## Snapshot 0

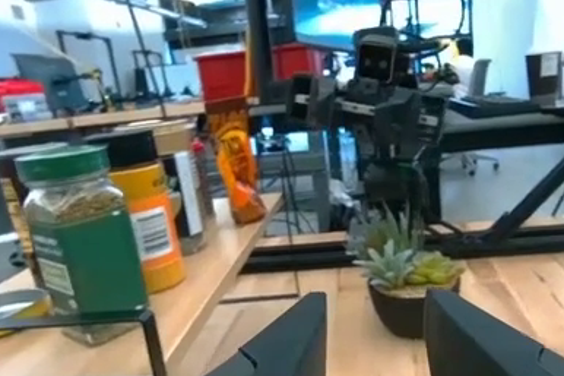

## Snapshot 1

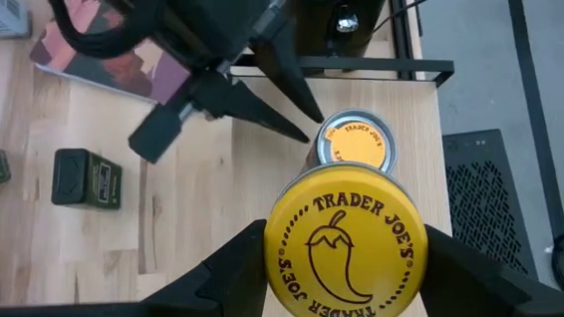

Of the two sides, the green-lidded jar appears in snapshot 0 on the left.
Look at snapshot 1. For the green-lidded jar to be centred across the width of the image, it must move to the right.
